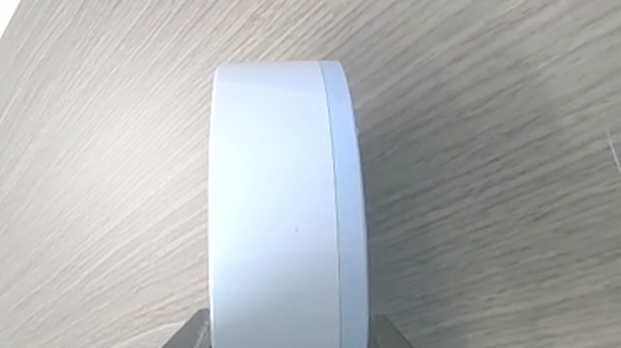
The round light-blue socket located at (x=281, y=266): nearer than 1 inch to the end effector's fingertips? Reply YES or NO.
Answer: NO
